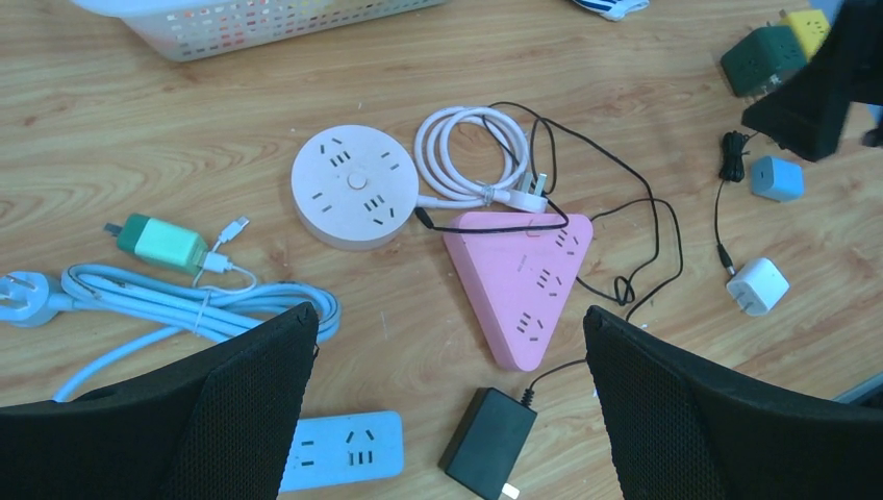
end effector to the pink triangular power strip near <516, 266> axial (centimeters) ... 15
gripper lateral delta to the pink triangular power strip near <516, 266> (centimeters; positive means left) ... -5
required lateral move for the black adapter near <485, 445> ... right
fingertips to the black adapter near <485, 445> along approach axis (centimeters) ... 2
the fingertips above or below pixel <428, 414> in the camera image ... above
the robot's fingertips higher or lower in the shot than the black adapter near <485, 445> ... higher
